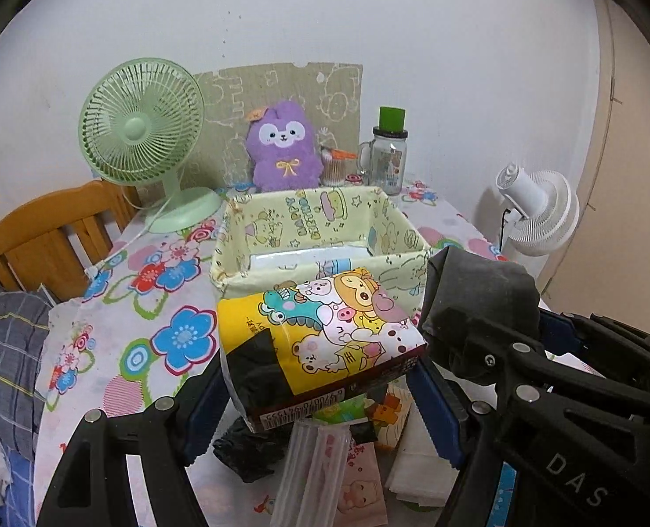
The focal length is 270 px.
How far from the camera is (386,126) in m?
0.474

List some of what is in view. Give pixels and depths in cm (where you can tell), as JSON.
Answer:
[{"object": "purple plush", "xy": [282, 147], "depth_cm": 47.7}, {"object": "pale yellow patterned box", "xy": [308, 262]}, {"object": "cartoon-printed tissue pack", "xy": [317, 336], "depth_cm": 9.5}, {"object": "cotton-swab cup", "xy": [335, 166], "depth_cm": 55.4}, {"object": "green fan", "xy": [142, 125], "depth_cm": 28.5}, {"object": "glass jar", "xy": [388, 156]}]

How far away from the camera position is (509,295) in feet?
0.350

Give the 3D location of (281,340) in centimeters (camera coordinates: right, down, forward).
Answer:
(-1.5, 2.7, 9.1)

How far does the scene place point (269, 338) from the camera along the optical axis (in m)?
0.090

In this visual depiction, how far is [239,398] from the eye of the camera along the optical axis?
0.075m

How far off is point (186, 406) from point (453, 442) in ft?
0.271

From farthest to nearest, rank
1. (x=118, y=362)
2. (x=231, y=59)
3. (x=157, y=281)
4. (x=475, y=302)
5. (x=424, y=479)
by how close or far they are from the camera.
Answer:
(x=231, y=59) → (x=157, y=281) → (x=118, y=362) → (x=424, y=479) → (x=475, y=302)

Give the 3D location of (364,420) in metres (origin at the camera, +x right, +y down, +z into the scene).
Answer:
(0.031, 0.120, 0.180)

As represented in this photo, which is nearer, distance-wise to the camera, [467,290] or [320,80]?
[467,290]

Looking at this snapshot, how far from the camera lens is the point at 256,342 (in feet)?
0.290

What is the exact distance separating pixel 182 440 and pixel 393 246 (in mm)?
276

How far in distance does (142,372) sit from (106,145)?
33.7cm

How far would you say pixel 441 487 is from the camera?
13.1cm

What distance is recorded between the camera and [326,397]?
8.4cm

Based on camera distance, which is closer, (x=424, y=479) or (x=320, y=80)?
(x=424, y=479)

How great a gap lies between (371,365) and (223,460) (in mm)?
160

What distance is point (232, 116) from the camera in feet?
1.667
